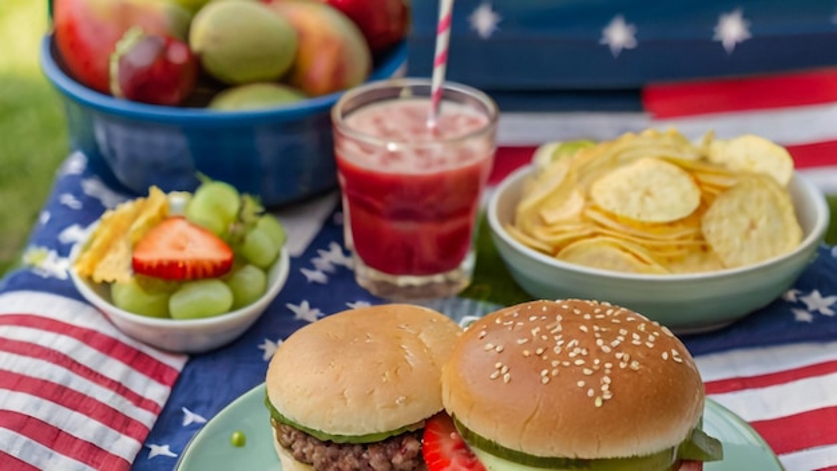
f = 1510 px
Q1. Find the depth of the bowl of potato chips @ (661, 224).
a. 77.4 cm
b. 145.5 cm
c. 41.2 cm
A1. a

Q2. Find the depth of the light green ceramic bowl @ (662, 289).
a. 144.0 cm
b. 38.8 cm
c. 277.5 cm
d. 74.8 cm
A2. d

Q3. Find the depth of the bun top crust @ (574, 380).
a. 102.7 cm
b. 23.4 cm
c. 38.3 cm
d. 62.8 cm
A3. d

